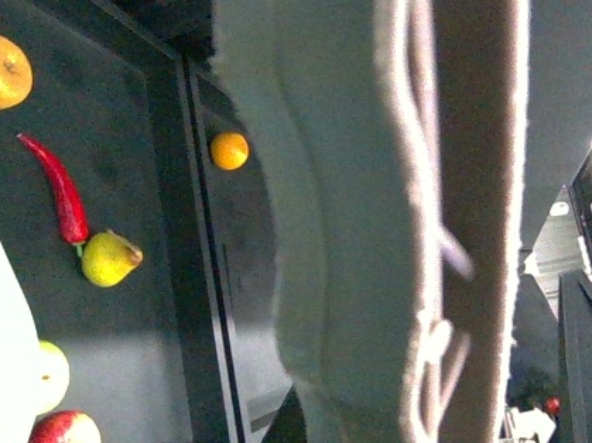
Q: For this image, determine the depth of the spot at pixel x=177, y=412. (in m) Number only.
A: 0.843
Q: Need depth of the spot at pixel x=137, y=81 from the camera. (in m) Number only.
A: 0.970
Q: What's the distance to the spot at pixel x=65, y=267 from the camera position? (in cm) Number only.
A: 70.0
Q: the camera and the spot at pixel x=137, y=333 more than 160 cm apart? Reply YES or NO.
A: NO
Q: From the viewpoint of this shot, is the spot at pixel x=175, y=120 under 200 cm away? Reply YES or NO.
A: YES
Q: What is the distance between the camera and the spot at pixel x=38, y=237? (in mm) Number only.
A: 672
